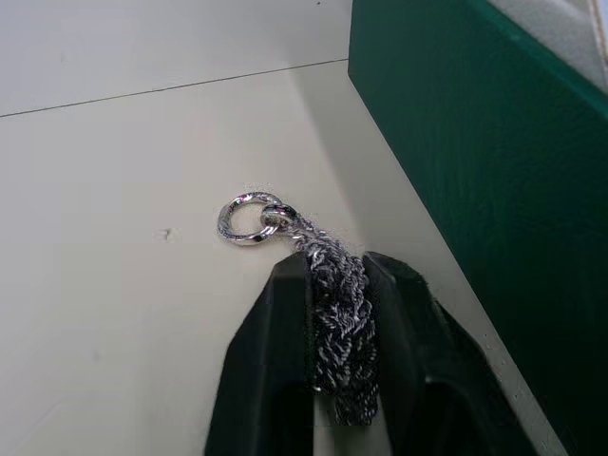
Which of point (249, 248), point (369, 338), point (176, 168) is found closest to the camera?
point (369, 338)

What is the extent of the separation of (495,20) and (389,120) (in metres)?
0.058

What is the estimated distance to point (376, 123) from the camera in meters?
0.141

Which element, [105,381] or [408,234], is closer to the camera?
[105,381]

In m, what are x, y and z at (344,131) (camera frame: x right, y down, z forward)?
(0.015, -0.036, 0.138)

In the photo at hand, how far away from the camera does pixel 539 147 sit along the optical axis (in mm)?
65

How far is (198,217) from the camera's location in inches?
4.57

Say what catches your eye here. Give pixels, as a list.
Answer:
- silver twisted chain (332,304)

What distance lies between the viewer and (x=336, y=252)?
9.6 centimetres

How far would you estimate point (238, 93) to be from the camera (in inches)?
6.11

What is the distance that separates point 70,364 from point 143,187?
0.059 meters

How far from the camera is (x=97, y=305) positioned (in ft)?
0.326

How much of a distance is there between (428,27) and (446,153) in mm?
32

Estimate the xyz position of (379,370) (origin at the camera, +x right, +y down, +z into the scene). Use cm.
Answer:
(1.6, 2.9, 7.7)

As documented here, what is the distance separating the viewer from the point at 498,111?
73mm

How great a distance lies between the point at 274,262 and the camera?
10.5 cm

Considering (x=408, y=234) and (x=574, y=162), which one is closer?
(x=574, y=162)

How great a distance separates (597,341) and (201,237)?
9.5 cm
